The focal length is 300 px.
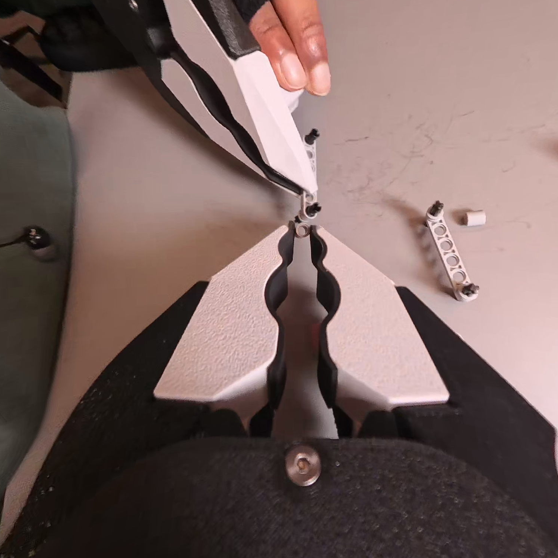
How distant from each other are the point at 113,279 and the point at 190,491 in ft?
0.61

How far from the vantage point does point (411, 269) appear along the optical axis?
5.91 inches

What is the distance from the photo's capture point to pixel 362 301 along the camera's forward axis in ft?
0.29

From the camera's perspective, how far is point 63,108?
271 millimetres

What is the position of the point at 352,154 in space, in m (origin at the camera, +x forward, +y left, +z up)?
(0.173, -0.045, 0.076)

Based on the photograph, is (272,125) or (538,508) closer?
(538,508)

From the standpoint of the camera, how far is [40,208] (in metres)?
0.21

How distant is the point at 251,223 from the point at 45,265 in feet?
0.44

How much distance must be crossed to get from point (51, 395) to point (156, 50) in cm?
20.8

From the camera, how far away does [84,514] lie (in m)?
0.05

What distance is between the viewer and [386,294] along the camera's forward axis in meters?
0.09

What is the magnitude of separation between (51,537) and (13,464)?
0.644ft

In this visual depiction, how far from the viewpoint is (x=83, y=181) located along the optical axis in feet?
0.78

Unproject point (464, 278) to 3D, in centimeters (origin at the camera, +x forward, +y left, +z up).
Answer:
(13.3, -8.7, 0.1)

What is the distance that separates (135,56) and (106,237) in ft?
0.38

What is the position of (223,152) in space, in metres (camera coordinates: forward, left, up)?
(0.203, 0.037, 0.088)

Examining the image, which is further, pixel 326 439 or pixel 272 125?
pixel 272 125

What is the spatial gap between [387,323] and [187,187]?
172 millimetres

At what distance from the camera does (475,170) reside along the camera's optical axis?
0.487ft

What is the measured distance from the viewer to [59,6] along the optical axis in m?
0.25

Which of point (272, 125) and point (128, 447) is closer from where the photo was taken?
point (128, 447)
